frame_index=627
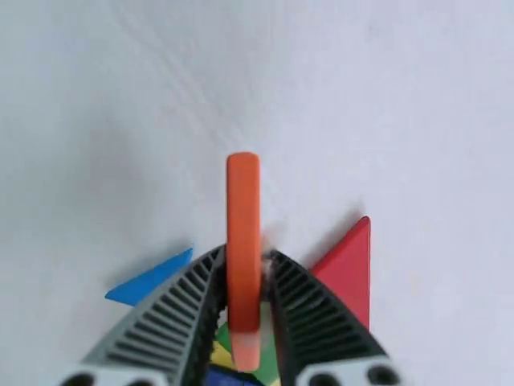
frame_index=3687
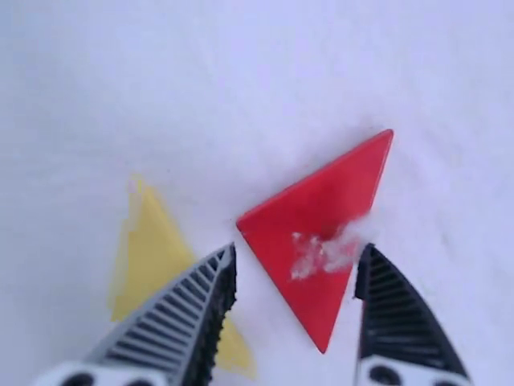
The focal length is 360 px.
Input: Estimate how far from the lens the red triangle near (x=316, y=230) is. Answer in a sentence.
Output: In this image, the depth of the red triangle near (x=316, y=230) is roughly 13.7 centimetres.
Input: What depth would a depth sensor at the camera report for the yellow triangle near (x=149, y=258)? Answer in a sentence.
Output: The yellow triangle near (x=149, y=258) sits 15.9 centimetres from the camera.
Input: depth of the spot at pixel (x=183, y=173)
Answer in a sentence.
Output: From the lens, the spot at pixel (x=183, y=173) is about 14.7 centimetres away.
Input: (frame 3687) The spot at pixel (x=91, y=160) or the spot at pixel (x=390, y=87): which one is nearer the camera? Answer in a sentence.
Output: In the comparison between the spot at pixel (x=91, y=160) and the spot at pixel (x=390, y=87), the closer to the camera is the spot at pixel (x=390, y=87).
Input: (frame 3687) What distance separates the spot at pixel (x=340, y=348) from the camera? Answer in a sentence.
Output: The depth of the spot at pixel (x=340, y=348) is 16.0 centimetres.
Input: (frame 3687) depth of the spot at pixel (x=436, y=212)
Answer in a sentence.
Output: From where the picture was taken, the spot at pixel (x=436, y=212) is about 13.8 centimetres away.
